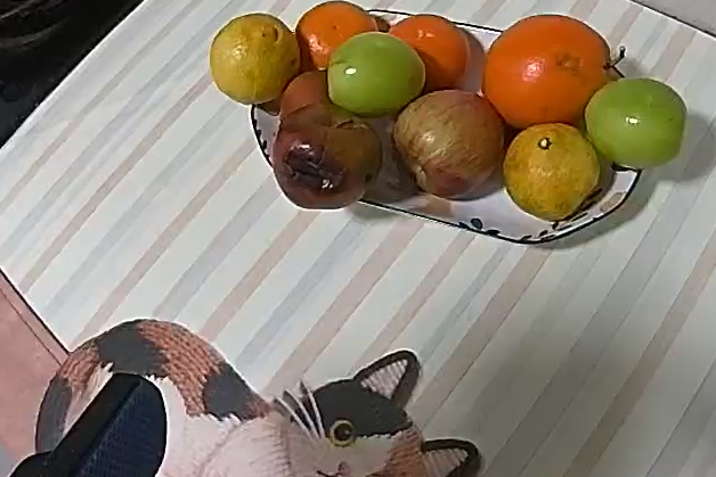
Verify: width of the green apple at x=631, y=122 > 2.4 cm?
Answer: Yes
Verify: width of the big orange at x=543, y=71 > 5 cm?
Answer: Yes
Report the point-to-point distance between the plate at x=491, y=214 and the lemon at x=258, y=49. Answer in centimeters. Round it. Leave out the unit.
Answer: 19
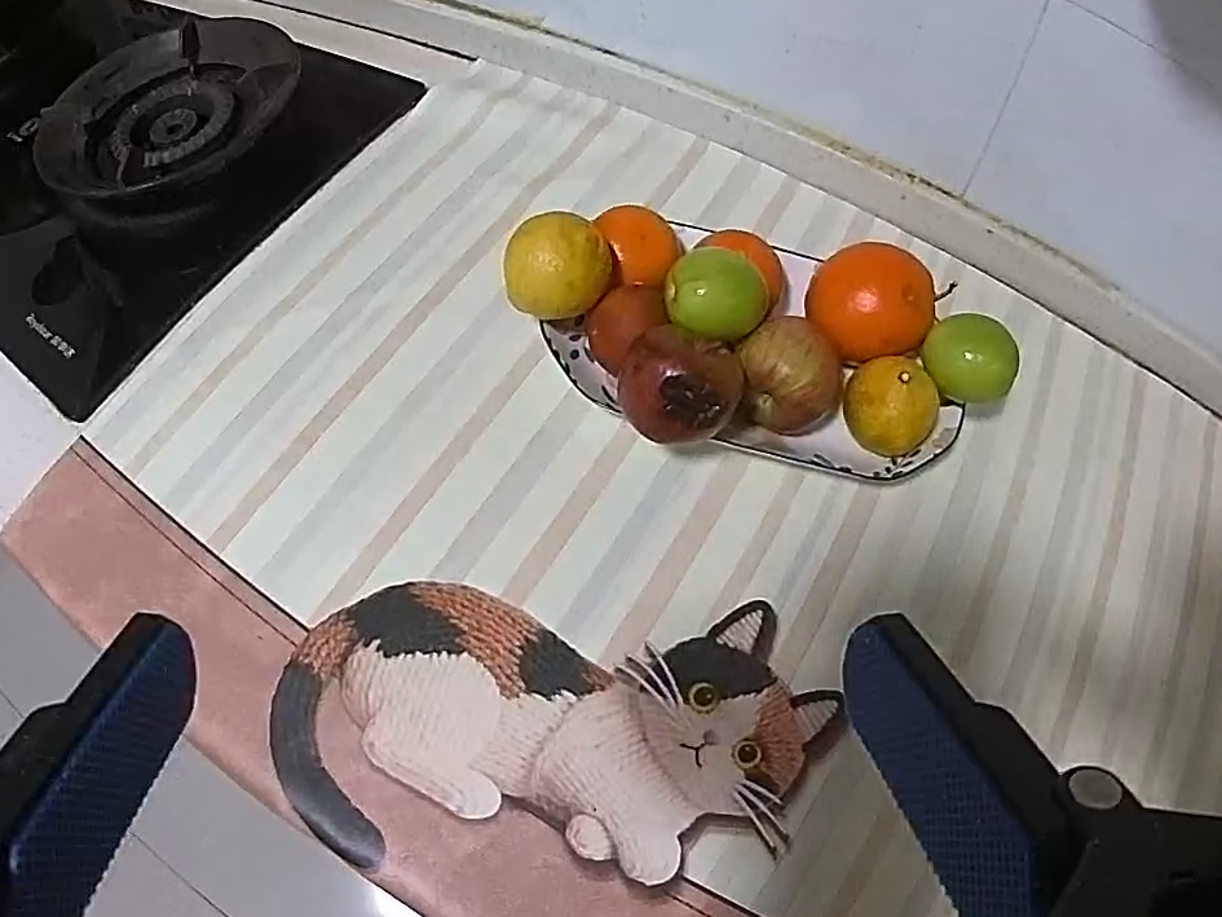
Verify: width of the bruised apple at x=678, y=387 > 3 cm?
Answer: Yes
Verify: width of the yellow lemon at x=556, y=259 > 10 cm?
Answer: No
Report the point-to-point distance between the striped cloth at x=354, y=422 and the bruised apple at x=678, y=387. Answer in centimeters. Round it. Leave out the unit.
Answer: 20
